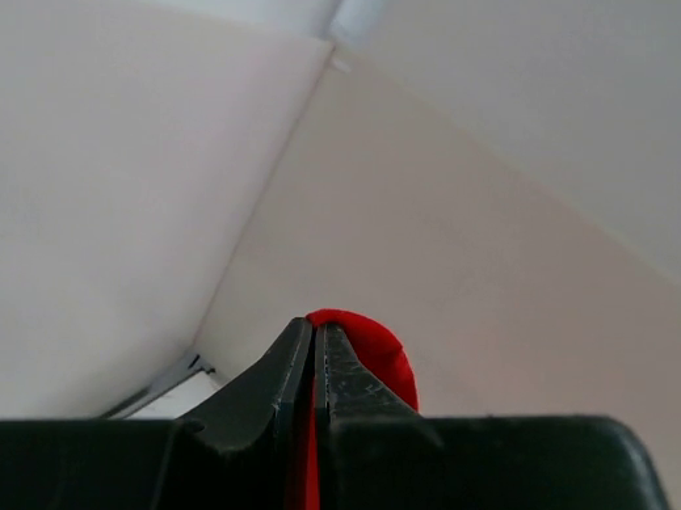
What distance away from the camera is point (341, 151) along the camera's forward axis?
27.42 inches

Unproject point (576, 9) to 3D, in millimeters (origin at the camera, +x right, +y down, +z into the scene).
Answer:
(250, -260, 551)

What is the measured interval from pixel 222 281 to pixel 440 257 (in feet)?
1.207

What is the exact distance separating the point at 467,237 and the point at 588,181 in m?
0.150

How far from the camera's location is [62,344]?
558mm

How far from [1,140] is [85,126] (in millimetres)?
65

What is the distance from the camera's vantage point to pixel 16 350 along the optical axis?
493 mm

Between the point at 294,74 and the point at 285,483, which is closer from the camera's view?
the point at 285,483

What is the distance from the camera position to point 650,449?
0.611 metres

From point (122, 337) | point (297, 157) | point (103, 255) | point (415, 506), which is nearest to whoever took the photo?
point (415, 506)

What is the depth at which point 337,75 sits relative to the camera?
2.212 ft

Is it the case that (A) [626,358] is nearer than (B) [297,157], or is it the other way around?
(A) [626,358]

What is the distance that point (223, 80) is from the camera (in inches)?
19.80

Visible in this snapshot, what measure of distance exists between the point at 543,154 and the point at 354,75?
0.254m

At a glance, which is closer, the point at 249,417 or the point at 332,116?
the point at 249,417

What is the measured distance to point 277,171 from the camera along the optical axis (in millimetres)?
745

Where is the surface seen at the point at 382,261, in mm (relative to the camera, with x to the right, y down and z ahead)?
(57, 9, 708)

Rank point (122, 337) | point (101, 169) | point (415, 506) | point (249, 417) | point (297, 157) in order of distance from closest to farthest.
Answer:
point (415, 506), point (249, 417), point (101, 169), point (122, 337), point (297, 157)

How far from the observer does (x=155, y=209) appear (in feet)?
1.785

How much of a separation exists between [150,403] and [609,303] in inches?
25.21

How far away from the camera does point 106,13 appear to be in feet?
1.123

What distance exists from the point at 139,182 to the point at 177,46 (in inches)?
5.46

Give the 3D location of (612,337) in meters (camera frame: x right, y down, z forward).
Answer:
(0.321, 0.098, 0.603)
